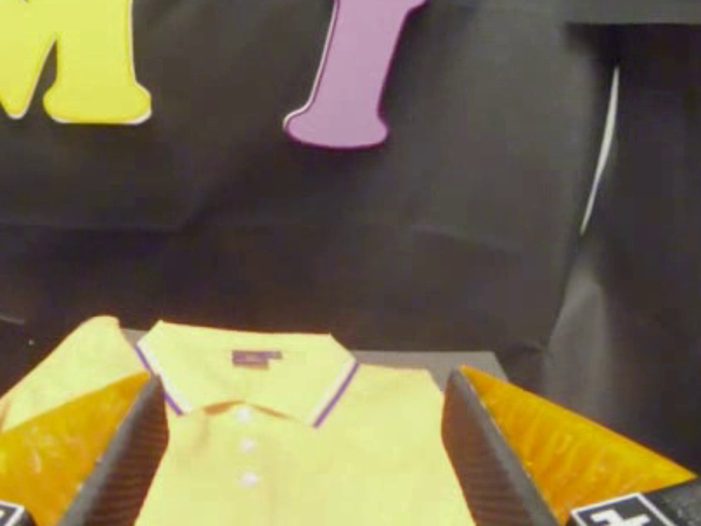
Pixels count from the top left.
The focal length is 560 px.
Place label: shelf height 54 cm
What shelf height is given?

54 cm

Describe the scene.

A pale yellow collared shirt lies flat between two orange and dark gripper fingers. Behind it is a dark, wrinkled backdrop with parts of a yellow and a purple letter at the top.

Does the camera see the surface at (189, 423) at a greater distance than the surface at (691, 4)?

no

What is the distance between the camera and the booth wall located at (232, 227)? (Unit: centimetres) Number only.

79.1

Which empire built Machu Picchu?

The Inca Empire built Machu Picchu in the 15th century.

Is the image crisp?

No, it's soft and slightly blurry.

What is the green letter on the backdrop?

It's purple, and looks like an I.

